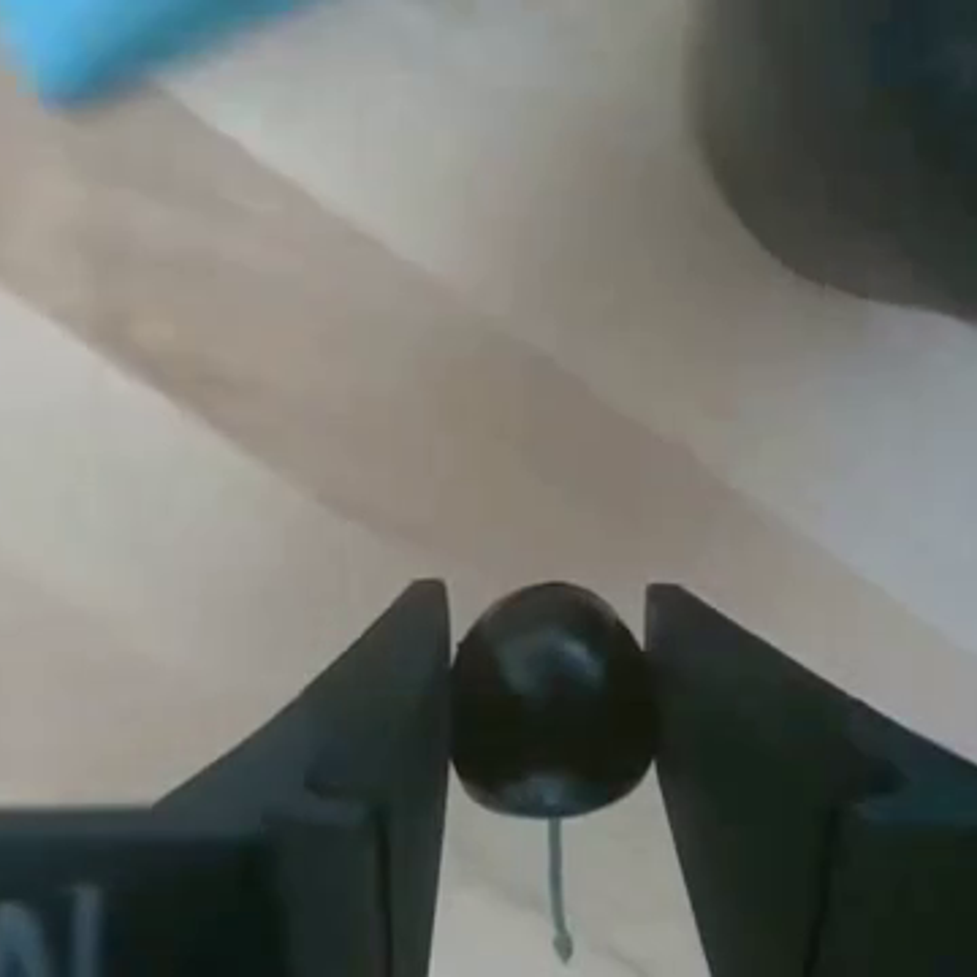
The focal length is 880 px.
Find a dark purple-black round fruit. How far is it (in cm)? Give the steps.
Position in the image: (552, 677)
Edge pixels: (553, 584), (553, 815)
Size in the image = 815 - 584 = 231 px
Physical size ~ 2.5 cm
Distance = focal length * physical size / size in the image = 880 * 2.5 / 231 = 9.5 cm
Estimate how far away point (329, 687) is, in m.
0.076
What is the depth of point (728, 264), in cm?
17.0
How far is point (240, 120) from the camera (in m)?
0.167
